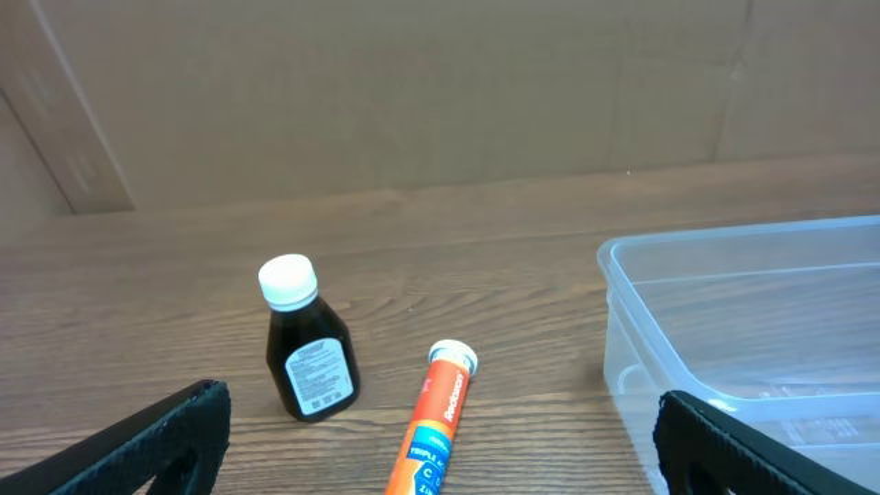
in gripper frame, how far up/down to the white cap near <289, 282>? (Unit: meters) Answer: In the gripper frame, the vertical correction needed to align with the white cap near <289, 282> is 0.056 m down.
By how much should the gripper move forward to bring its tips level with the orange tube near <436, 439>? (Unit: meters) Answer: About 0.104 m, forward only.
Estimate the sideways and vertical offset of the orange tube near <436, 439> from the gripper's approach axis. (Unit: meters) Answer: Shift 0.002 m to the left and 0.130 m down.
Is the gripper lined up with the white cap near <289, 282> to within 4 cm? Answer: Nope
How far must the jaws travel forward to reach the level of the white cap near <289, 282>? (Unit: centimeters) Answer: Looks like 14.7 cm.
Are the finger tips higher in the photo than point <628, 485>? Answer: Yep.
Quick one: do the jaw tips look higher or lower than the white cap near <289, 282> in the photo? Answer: In the photo, the jaw tips appear lower than the white cap near <289, 282>.
